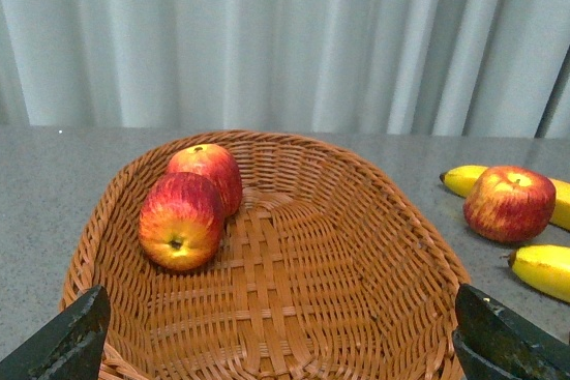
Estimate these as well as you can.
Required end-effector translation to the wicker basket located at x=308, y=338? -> Right: 1.5 inches, down: 5.5 inches, forward: 4.4 inches
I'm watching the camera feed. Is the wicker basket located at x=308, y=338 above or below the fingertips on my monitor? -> Below
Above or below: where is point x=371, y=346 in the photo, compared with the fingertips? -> Below
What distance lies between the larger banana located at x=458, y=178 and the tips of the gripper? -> 17.2 inches
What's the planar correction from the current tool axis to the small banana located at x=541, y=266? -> Right: 9.2 inches, down: 5.4 inches
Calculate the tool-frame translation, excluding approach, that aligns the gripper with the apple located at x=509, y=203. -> Right: 9.3 inches, down: 4.5 inches
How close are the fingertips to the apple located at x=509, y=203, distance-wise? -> 14.0 inches
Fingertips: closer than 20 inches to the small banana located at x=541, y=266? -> Yes
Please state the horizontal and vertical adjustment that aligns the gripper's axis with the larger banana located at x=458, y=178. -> Right: 9.5 inches, down: 5.4 inches
